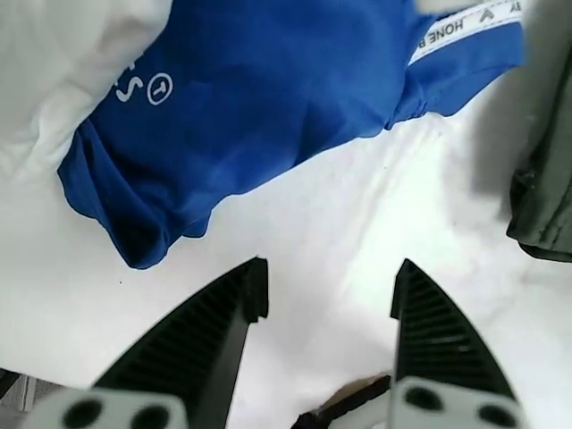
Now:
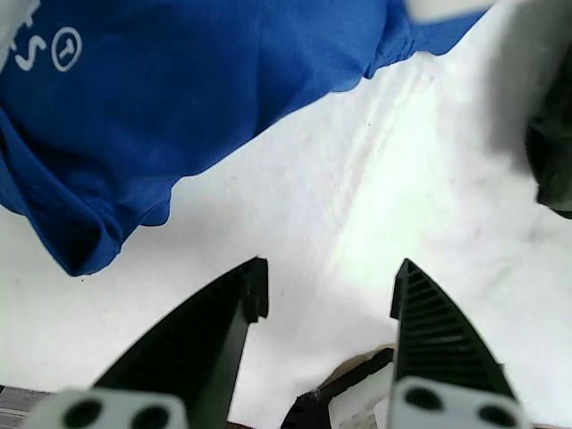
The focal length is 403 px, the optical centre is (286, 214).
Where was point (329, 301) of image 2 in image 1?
[337, 323]
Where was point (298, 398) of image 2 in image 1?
[300, 416]
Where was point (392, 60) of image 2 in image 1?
[408, 116]
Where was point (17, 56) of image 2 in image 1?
[118, 91]
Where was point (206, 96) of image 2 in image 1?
[261, 132]
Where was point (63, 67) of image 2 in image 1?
[155, 102]
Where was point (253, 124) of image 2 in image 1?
[294, 156]
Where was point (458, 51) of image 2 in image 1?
[462, 114]
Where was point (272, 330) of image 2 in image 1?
[280, 344]
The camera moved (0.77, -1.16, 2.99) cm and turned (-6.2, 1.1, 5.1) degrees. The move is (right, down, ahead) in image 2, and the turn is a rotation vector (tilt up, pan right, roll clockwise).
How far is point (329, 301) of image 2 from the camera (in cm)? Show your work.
Same point in image 1: (337, 323)
Lens distortion: small
With the camera's turn undone = (337, 323) rotated by (6.2, -1.1, -5.1) degrees = (335, 273)
Parallax in y = 273 − 301 = -28 px
Pixels from centre = 273 − 214 = 59 px
Depth = (focal length × move down − pixels from centre × move ahead) ÷ parallax = (403 × (-1.16) − 59 × 2.99) ÷ (-28) = (-467.48 − 176.41) ÷ (-28) = -643.89 ÷ (-28) = 23.0 cm
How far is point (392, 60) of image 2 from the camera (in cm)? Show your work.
Same point in image 1: (408, 116)
Lens distortion: small
With the camera's turn undone = (408, 116) rotated by (6.2, -1.1, -5.1) degrees = (392, 59)
Parallax in y = 59 − 60 = -1 px, too small to triangulate
Estimated depth ≈ 14.8 cm
